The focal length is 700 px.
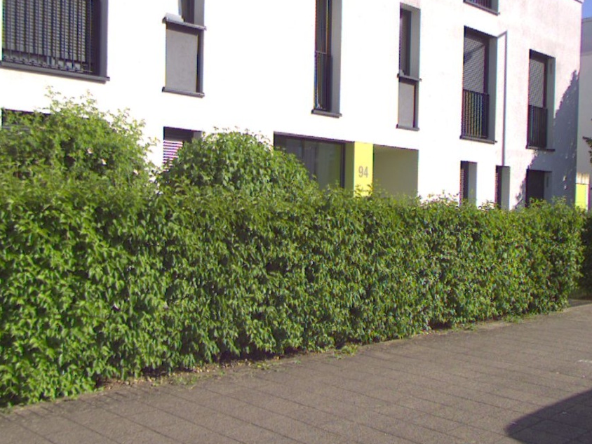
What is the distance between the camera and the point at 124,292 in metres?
5.30

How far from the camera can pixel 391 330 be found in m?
7.78

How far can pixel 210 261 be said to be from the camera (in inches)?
231

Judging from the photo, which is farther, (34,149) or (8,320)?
(34,149)

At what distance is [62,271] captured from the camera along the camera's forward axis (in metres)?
4.90

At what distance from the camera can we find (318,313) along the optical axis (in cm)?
687

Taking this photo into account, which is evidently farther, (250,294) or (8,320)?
(250,294)

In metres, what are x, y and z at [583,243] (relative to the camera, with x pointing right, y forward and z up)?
(4.21, 10.68, -0.30)

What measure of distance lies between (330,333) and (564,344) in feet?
8.39

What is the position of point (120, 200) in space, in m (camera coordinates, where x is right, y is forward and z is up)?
(-1.33, 5.15, 0.15)

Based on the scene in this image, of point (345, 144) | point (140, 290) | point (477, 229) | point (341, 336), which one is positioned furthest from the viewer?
point (345, 144)

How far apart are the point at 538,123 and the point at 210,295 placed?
1450 cm

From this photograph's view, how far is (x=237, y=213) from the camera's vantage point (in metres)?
6.04

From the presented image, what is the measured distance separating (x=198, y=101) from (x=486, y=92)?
27.7 feet

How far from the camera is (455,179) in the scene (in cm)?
1524

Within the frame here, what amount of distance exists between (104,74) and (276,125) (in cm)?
326

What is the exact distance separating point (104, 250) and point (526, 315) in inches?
255

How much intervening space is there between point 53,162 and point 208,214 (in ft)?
4.47

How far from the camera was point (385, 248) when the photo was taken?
7485 millimetres

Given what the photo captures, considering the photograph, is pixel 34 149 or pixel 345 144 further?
pixel 345 144

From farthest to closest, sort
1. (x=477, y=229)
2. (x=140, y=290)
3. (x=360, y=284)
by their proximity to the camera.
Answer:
(x=477, y=229) > (x=360, y=284) > (x=140, y=290)

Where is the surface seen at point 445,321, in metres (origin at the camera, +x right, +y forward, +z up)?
(1.85, 8.92, -1.20)

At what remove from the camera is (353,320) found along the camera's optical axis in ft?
24.2
